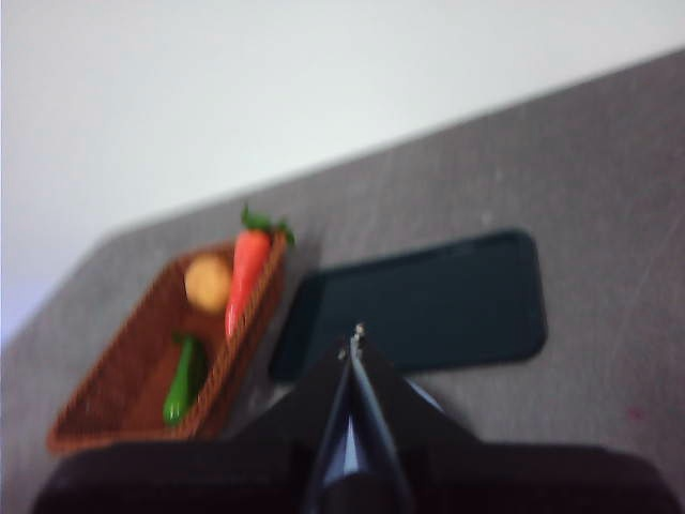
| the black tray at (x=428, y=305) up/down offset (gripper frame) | Down: 14.1 centimeters |
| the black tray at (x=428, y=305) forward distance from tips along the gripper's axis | 31.0 centimeters |
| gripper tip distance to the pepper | 40.5 centimeters |
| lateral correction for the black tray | Right |
